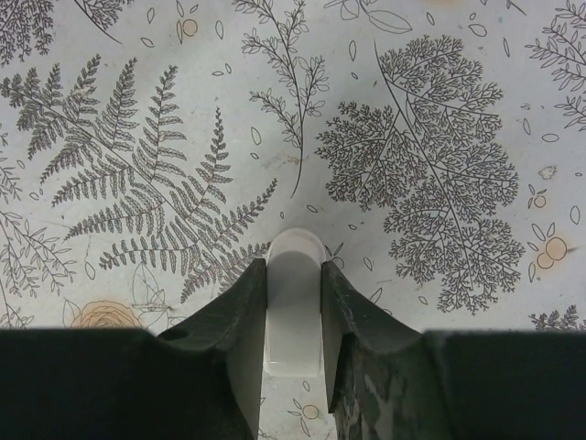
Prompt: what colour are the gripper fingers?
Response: black or very dark grey

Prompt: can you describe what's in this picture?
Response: two dark gripper fingers are on either side of a smooth, whitish, round-ended object above a pale surface covered in botanical line drawings.

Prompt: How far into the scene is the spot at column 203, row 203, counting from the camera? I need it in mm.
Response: 175

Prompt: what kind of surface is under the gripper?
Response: it's a pale surface printed with dark fern and leafy plant drawings.

